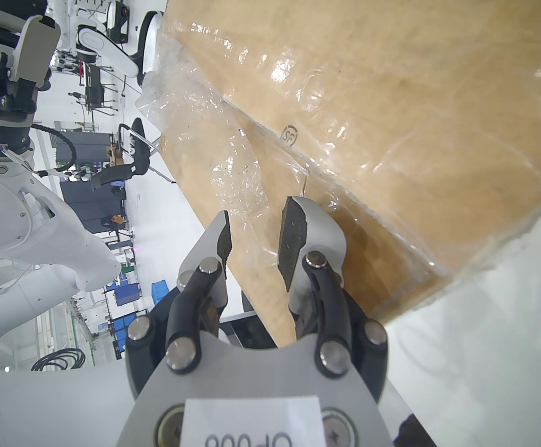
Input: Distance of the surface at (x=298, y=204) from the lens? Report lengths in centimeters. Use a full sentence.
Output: The surface at (x=298, y=204) appears at a camera distance of 10.6 centimeters.
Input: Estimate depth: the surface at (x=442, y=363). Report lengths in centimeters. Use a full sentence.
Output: Relative to the camera, the surface at (x=442, y=363) sits at a depth of 19.6 centimeters.
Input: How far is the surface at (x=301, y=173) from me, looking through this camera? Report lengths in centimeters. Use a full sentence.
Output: The camera sees the surface at (x=301, y=173) at a depth of 13.6 centimeters.
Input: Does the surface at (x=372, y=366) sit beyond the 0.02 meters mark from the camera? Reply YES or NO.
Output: YES
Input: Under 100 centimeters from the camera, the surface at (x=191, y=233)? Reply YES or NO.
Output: NO
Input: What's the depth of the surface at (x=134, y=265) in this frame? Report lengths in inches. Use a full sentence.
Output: In camera coordinates, the surface at (x=134, y=265) has a depth of 192.9 inches.
